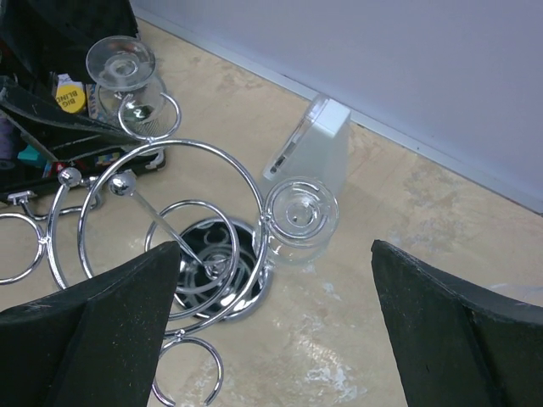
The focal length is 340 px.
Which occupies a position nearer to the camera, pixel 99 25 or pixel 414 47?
pixel 414 47

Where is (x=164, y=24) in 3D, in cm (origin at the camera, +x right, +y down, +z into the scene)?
(-20.5, -33.3, 59.5)

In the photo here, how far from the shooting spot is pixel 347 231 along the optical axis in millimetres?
490

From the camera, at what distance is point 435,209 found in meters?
0.508

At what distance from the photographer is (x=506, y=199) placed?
1.716 feet

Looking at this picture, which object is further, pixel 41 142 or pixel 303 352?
pixel 303 352

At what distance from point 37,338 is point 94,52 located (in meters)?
0.291

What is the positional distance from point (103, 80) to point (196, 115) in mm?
266

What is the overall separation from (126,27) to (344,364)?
0.589m

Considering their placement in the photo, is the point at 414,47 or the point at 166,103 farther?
the point at 414,47

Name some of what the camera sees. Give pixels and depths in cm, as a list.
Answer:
- yellow round button [69,95]: 50.0 cm
- metronome [314,148]: 33.6 cm

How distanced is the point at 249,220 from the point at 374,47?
0.972 ft

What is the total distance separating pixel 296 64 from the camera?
21.91 inches

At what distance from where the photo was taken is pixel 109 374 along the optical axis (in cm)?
8.8

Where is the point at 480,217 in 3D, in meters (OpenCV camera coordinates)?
(0.311, 0.014, 0.508)

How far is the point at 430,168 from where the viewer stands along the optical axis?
0.530m

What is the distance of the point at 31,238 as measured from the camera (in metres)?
0.464

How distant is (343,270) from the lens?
47.2 cm
